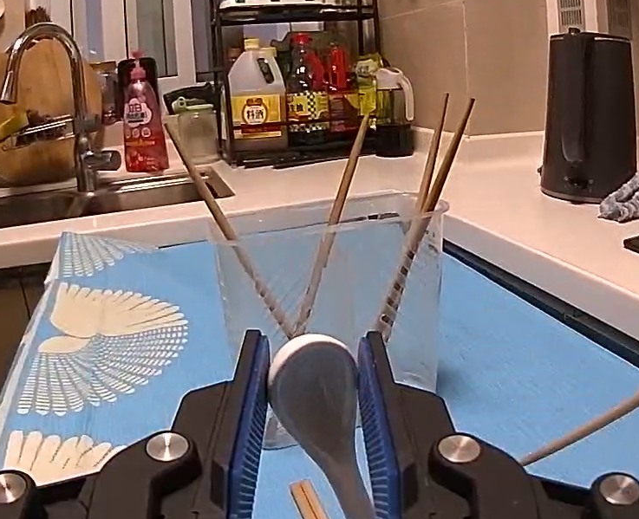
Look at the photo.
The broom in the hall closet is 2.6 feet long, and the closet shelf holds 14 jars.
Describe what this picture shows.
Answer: A gripper holds a grey spoon in front of a clear container with chopsticks in it on a blue-covered table, with a kitchen counter, sink, bottles and a black kettle behind.
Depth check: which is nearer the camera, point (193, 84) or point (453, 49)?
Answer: point (453, 49)
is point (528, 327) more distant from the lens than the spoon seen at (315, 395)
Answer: Yes.
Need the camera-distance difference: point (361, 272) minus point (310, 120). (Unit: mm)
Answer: -849
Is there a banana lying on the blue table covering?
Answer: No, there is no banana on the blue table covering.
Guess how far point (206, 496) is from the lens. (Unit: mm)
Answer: 76
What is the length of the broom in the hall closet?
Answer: 2.6 feet
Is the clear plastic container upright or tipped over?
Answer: The clear plastic container is standing upright.
